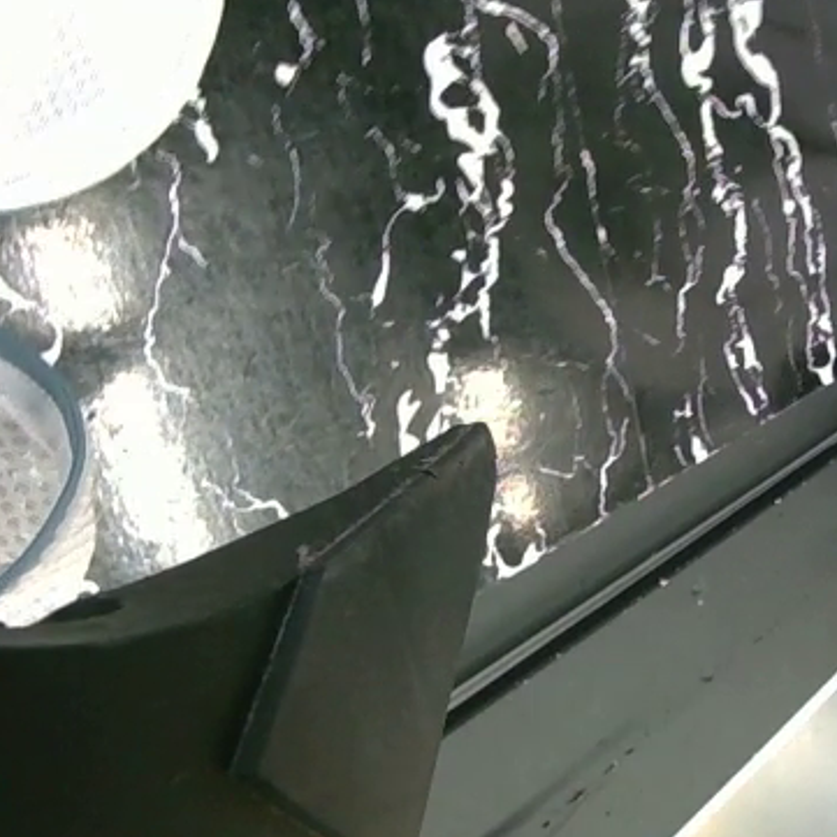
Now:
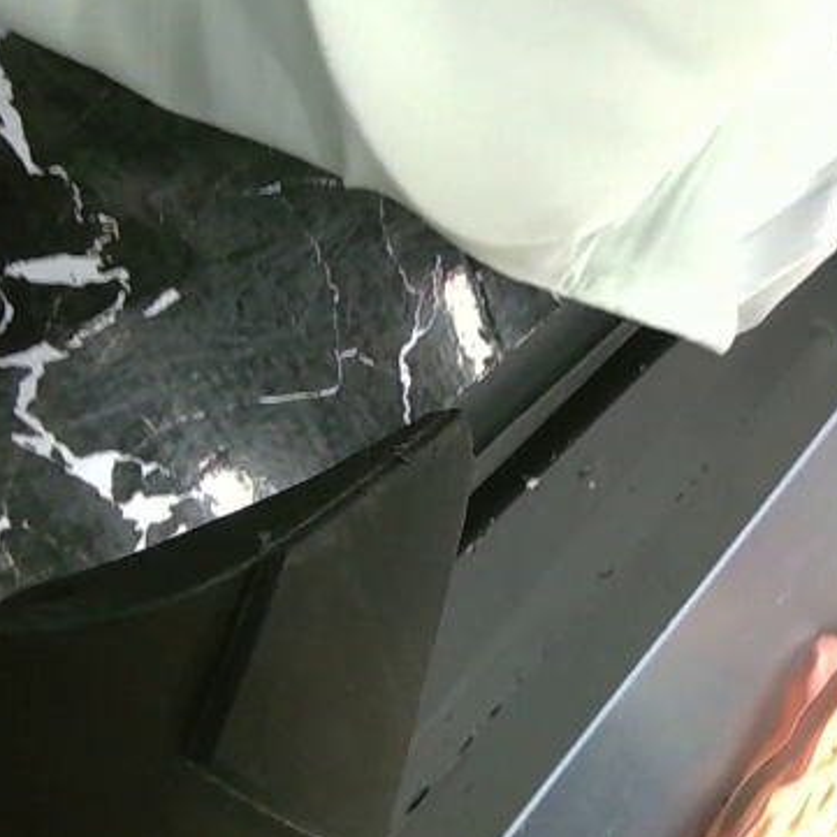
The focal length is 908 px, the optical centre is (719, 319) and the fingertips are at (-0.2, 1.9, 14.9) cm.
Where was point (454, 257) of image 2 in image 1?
[634, 420]
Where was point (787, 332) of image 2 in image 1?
[834, 541]
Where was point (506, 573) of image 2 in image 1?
[640, 650]
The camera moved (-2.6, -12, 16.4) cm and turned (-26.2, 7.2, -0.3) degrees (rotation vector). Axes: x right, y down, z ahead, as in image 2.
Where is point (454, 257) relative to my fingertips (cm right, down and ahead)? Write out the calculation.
Same point in image 1: (634, 420)
Lens distortion: small
Without the rotation = (634, 420) rotated by (26.2, -7.2, 0.3) degrees = (507, -13)
Disparity in y = -13 − 257 = -270 px
Pixels from centre = -13 − 319 = -332 px
Depth = (focal length × move down − pixels from centre × move ahead) ÷ disparity = (908 × (-12) − (-332) × 16.4) ÷ (-270) = (-10896 − (-5444.8)) ÷ (-270) = -5451.2 ÷ (-270) = 20.2 cm
Right of the camera = (x − centre x) × depth ÷ focal length = (454 − 719) × 20.2 ÷ 908 = -5.9 cm
Down from the camera = (y − centre y) × depth ÷ focal length = (257 − 319) × 20.2 ÷ 908 = -1.4 cm
From the fingertips = (right, down, depth) − fingertips = (-5.9, -1.4, 20.2) − (-0.2, 1.9, 14.9) = (-5.7, -3.3, 5.3) cm
Between the fingers? no
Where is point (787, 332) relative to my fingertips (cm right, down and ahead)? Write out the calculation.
Same point in image 1: (834, 541)
Lens distortion: small
Without the rotation = (834, 541) rotated by (26.2, -7.2, 0.3) degrees = (717, 118)
Disparity in y = 118 − 332 = -214 px
Pixels from centre = 118 − 319 = -201 px
Depth = (focal length × move down − pixels from centre × move ahead) ÷ disparity = (908 × (-12) − (-201) × 16.4) ÷ (-214) = (-10896 − (-3296.4)) ÷ (-214) = -7599.6 ÷ (-214) = 35.5 cm
Right of the camera = (x − centre x) × depth ÷ focal length = (787 − 719) × 35.5 ÷ 908 = 2.7 cm
Down from the camera = (y − centre y) × depth ÷ focal length = (332 − 319) × 35.5 ÷ 908 = 0.5 cm
From the fingertips = (right, down, depth) − fingertips = (2.7, 0.5, 35.5) − (-0.2, 1.9, 14.9) = (2.9, -1.4, 20.6) cm
Between the fingers? no
